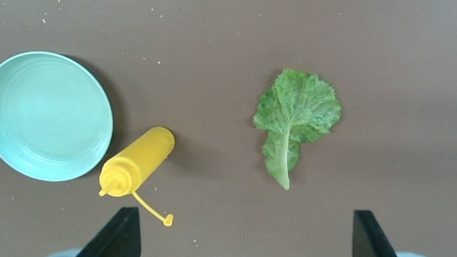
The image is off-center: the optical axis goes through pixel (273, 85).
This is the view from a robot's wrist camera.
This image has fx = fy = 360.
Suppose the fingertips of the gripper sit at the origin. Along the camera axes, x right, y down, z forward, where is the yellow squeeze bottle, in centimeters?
[-15.4, 3.5, 24.7]
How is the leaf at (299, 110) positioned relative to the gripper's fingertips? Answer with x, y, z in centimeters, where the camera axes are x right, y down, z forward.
[4.9, -2.5, 35.9]
